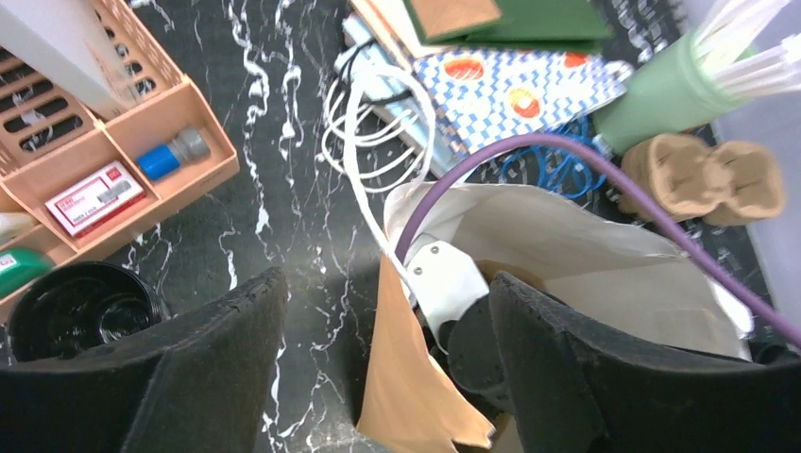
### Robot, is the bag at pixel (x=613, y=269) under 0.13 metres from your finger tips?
no

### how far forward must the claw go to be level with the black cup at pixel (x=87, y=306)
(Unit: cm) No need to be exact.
roughly 9 centimetres

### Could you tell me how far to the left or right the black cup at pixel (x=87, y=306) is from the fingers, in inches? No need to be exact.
left: 10 inches

